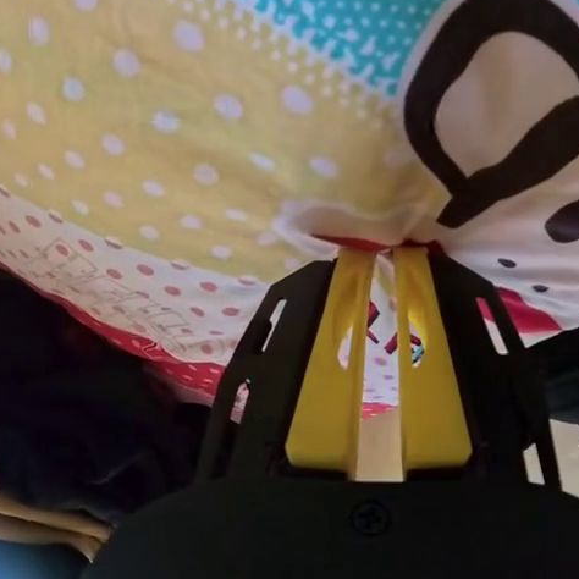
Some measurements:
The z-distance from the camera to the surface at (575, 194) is 0.077 m.
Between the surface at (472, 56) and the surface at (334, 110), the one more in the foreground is the surface at (472, 56).
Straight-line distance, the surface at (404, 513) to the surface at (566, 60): 0.098 m.
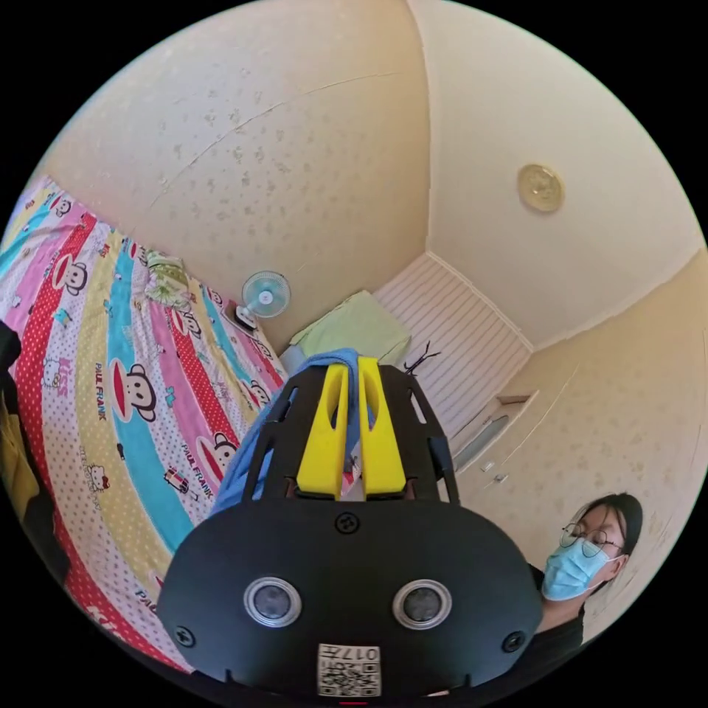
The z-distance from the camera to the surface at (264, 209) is 1.126 m.
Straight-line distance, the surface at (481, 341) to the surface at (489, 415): 0.973 m.
